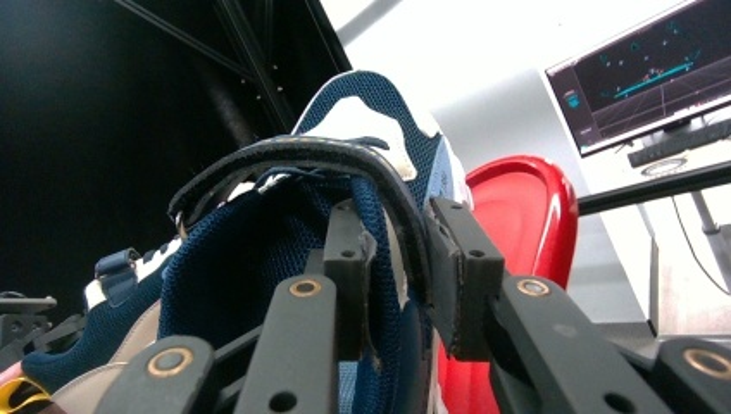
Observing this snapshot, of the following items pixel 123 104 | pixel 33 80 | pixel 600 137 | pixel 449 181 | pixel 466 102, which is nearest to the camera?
pixel 449 181

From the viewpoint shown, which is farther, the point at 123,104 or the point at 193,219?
the point at 123,104

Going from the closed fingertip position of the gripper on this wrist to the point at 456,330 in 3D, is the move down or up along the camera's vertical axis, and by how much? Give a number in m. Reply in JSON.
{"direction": "down", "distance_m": 0.020}

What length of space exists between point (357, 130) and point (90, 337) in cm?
24.1

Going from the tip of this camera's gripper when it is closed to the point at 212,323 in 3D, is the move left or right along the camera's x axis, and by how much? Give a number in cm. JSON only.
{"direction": "left", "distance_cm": 5.8}

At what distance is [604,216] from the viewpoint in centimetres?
146.8

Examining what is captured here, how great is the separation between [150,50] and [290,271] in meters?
1.391

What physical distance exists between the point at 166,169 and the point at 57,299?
0.457m

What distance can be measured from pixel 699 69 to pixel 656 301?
994 millimetres

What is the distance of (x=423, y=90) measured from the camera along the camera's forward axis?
1635mm

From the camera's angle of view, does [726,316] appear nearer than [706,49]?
No

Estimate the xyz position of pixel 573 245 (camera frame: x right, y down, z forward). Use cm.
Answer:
(12.7, 2.4, 22.7)

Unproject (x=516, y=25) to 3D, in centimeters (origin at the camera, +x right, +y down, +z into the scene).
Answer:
(56.7, -67.6, 138.9)

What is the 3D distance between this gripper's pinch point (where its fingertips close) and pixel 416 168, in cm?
4.0

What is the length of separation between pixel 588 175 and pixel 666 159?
270 millimetres

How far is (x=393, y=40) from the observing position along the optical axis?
163.1 cm

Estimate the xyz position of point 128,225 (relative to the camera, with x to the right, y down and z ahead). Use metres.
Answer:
(-0.686, 0.055, 1.083)

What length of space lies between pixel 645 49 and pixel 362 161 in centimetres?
155.9

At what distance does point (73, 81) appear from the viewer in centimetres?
105.0

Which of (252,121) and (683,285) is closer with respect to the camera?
(252,121)

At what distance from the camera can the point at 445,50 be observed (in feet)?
5.045

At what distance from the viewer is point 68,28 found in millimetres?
1067

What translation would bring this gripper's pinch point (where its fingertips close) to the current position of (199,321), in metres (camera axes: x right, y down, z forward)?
(-0.059, 0.029, 0.001)

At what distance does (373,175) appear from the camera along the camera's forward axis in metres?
0.093

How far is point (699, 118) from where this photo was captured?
1.235 m

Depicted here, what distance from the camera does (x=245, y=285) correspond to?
133 millimetres

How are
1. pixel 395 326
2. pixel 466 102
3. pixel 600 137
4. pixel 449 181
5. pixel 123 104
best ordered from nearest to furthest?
1. pixel 395 326
2. pixel 449 181
3. pixel 123 104
4. pixel 600 137
5. pixel 466 102
